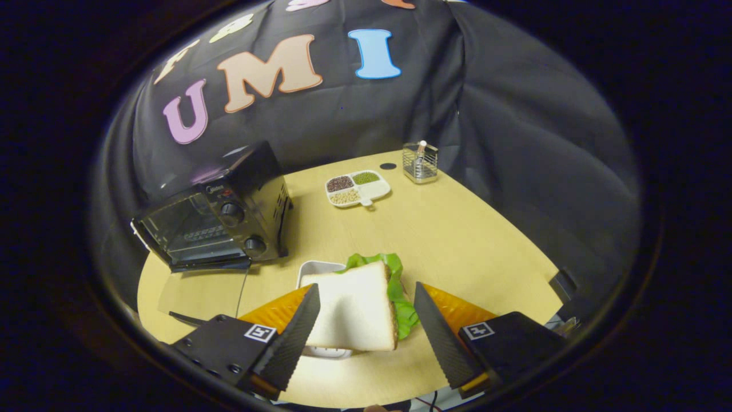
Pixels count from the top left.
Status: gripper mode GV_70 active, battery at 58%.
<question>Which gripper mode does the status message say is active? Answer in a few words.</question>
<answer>Mode GV_70</answer>
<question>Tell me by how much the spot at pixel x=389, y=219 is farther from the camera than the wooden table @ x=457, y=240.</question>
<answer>0.061 m.</answer>
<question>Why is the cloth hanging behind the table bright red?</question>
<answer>The cloth behind the table is not red; it is black or dark grey.</answer>
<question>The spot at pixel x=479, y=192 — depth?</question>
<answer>0.786 m.</answer>
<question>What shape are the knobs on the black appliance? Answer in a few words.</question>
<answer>They are round.</answer>
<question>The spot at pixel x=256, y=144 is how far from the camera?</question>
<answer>0.325 m.</answer>
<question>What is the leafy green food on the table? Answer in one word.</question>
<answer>Lettuce</answer>
